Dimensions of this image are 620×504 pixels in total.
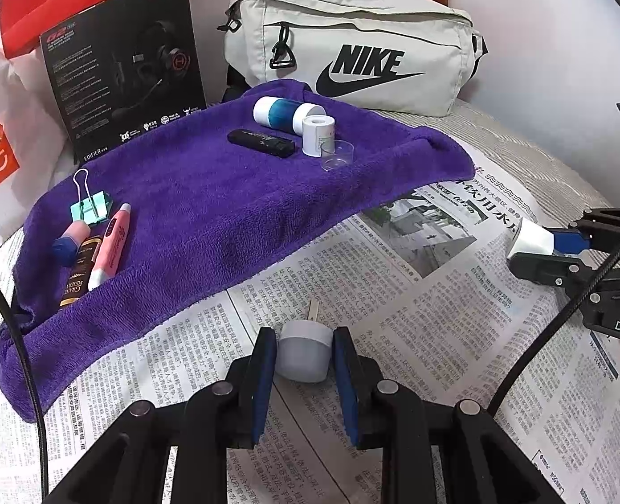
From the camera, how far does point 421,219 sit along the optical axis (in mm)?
182

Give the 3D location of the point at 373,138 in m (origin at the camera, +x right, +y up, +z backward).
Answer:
(0.057, 0.103, -0.229)

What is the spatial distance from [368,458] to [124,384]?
0.123m

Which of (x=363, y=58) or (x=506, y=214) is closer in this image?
(x=506, y=214)

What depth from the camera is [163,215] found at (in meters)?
0.185

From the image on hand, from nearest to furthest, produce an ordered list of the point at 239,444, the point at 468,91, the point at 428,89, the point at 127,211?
the point at 239,444
the point at 127,211
the point at 428,89
the point at 468,91

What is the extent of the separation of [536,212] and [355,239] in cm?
18.5

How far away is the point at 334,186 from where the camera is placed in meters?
0.153

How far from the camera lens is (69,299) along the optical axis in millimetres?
123

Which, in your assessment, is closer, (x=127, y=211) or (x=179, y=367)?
(x=179, y=367)

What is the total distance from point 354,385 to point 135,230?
187 mm

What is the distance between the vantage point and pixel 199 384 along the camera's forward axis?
10.9 cm

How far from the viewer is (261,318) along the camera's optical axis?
0.439ft

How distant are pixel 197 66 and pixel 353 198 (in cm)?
31.7

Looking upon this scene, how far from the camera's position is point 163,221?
18.1 centimetres

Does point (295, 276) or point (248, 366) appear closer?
point (248, 366)

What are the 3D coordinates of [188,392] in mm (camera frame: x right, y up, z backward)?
(-56, -65, -106)

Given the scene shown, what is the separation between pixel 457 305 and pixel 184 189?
216 millimetres

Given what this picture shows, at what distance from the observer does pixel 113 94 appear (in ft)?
0.823

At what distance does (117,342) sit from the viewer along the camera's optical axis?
0.117 m

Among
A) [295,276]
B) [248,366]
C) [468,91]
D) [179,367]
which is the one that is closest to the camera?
[248,366]

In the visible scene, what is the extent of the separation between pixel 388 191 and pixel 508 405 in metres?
0.155

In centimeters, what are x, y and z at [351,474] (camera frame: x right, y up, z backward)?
(1.7, -8.6, -8.0)
